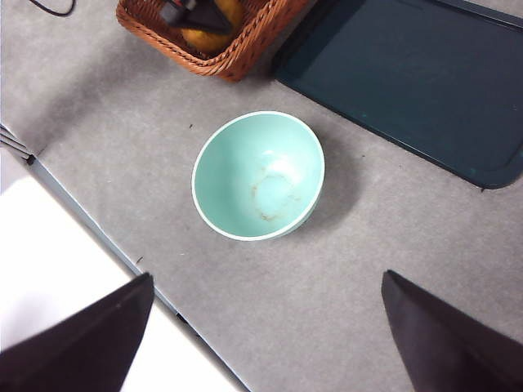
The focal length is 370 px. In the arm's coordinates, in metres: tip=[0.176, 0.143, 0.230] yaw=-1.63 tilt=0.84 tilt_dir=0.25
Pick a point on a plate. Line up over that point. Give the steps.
Plate: at (409, 82)
Spot straight below the gripper: (347, 328)
Error right in the picture: about 0.079 m
Error up in the picture: about 0.223 m
Picture right, in the arm's axes = (cos(yaw), sin(yaw)) = (cos(-1.63), sin(-1.63)) = (-0.059, -0.998)
Picture up, in the arm's axes = (-sin(yaw), cos(yaw)) = (0.998, -0.059)
Move = error right * picture right + error up * picture up = 0.079 * (-0.059, -0.998) + 0.223 * (0.998, -0.059) = (0.218, -0.092) m
New position = tip + move = (0.176, 0.143) + (0.218, -0.092) = (0.394, 0.051) m
Length of the move = sqrt(0.218^2 + (-0.092)^2) = 0.237 m
Lined up before the move (within 0.02 m)? 0.237 >= 0.02, so no
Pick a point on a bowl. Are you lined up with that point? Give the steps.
Bowl: at (246, 164)
Spot straight below the gripper: (347, 328)
Error right in the picture: about -0.083 m
Error up in the picture: about 0.152 m
Picture right, in the arm's axes = (cos(yaw), sin(yaw)) = (cos(-1.63), sin(-1.63)) = (-0.059, -0.998)
Picture up, in the arm's axes = (-sin(yaw), cos(yaw)) = (0.998, -0.059)
Move = error right * picture right + error up * picture up = -0.083 * (-0.059, -0.998) + 0.152 * (0.998, -0.059) = (0.157, 0.074) m
New position = tip + move = (0.176, 0.143) + (0.157, 0.074) = (0.333, 0.217) m
Length of the move = sqrt(0.157^2 + 0.074^2) = 0.174 m
Lined up (within 0.02 m)? 0.174 >= 0.02, so no
